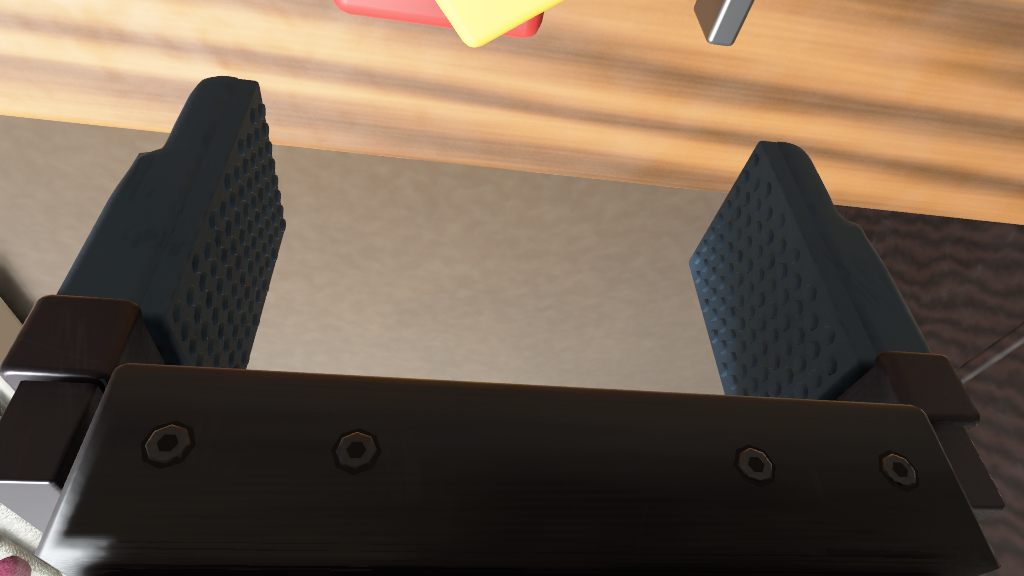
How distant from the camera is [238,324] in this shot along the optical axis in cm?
10.5

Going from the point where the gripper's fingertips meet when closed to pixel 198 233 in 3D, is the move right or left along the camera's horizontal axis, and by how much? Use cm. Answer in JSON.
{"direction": "left", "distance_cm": 4.3}

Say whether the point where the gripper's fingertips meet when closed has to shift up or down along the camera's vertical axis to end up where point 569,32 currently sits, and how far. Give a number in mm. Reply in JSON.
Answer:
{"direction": "up", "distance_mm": 126}

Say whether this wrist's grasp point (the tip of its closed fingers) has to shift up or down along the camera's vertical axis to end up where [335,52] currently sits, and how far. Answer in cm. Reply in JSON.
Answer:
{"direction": "up", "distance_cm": 11.7}

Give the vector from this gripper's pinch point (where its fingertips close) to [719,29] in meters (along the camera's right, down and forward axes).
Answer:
(0.102, -0.105, 0.171)

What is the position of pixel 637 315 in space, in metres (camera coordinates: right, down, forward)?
(0.400, 0.088, 1.953)

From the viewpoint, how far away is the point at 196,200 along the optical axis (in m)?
0.088

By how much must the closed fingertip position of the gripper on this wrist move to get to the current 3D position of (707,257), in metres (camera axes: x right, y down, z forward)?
(0.045, 0.015, 0.011)

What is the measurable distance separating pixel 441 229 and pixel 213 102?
1.526 m

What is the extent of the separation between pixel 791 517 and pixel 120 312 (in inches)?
3.14

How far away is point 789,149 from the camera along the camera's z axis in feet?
0.392

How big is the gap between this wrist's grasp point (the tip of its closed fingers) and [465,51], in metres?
0.263

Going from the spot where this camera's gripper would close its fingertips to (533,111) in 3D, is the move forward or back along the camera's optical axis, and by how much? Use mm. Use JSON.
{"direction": "forward", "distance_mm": 268}

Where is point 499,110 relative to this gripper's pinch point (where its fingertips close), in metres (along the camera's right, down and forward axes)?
(-0.007, -0.093, 0.266)

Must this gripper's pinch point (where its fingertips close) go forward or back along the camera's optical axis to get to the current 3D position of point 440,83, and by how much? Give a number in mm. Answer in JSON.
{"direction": "forward", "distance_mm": 250}

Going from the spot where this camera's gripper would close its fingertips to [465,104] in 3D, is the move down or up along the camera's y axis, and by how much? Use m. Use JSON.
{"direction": "up", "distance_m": 0.096}

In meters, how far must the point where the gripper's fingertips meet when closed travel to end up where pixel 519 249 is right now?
1.560

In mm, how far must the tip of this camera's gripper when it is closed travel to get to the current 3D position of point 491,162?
308

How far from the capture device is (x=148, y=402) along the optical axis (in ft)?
0.202

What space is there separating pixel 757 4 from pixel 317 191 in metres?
1.308
